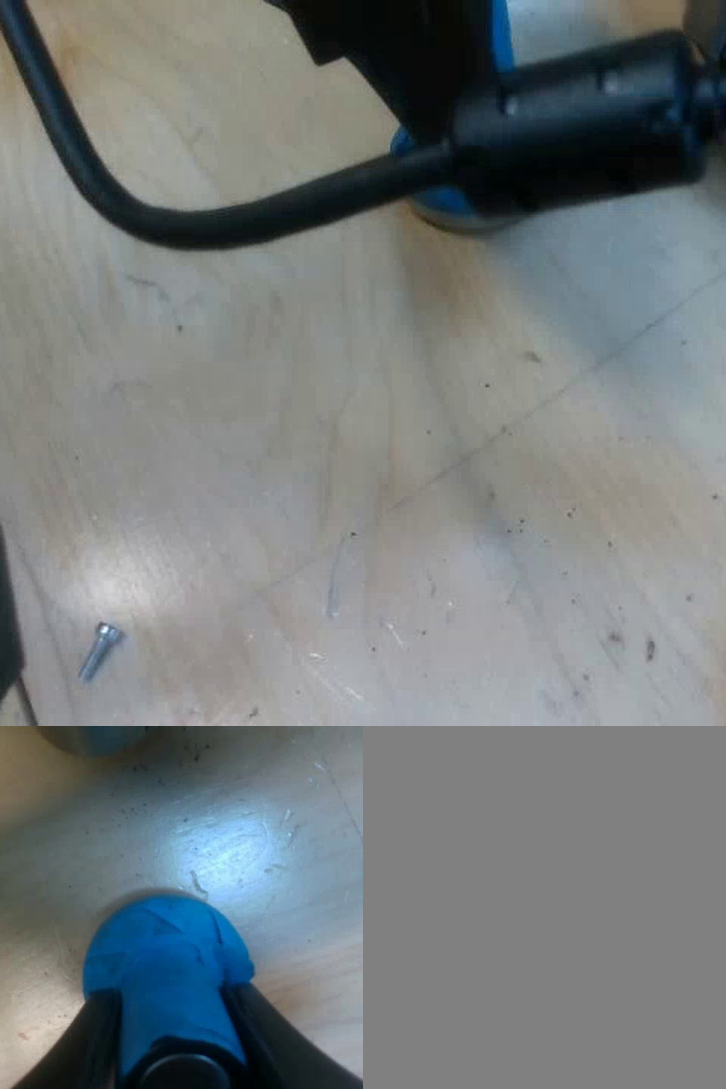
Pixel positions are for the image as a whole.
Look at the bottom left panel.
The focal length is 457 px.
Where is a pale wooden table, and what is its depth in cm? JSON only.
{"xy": [16, 877], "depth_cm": 13.6}
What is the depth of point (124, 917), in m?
0.130
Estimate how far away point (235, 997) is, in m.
0.106
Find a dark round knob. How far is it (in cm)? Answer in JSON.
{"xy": [184, 1072], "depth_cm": 8.2}
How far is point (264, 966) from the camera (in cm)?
14.8
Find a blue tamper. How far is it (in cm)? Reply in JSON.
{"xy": [165, 952], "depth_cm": 11.5}
